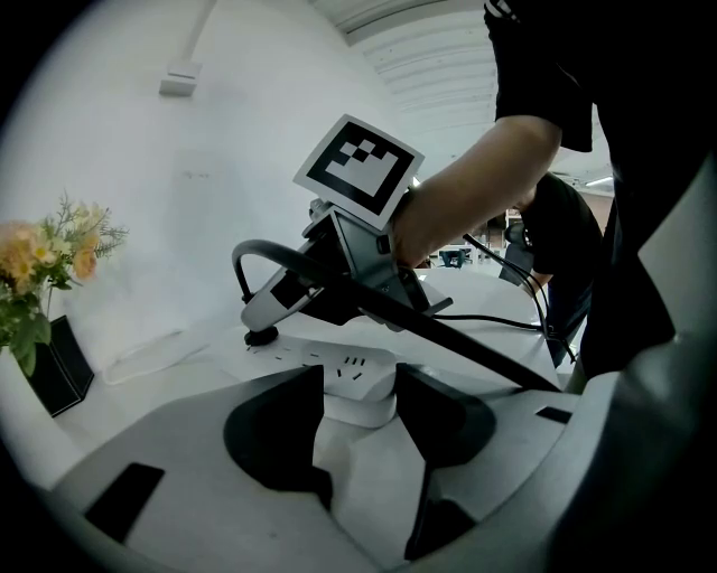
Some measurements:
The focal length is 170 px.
A string stretched from the black plug seen at (262, 336) to the white power strip seen at (336, 365) would measure 8.4cm.
Between the white power strip seen at (336, 365) and the black plug seen at (262, 336), the one lying at greater depth is the black plug.
The z-distance from the camera to the surface at (388, 410) is 9.7cm.
Out of the surface at (376, 250) and the surface at (390, 132), closest to the camera is the surface at (376, 250).
The surface at (390, 132) and the surface at (376, 250) sit about 197.0cm from each other.
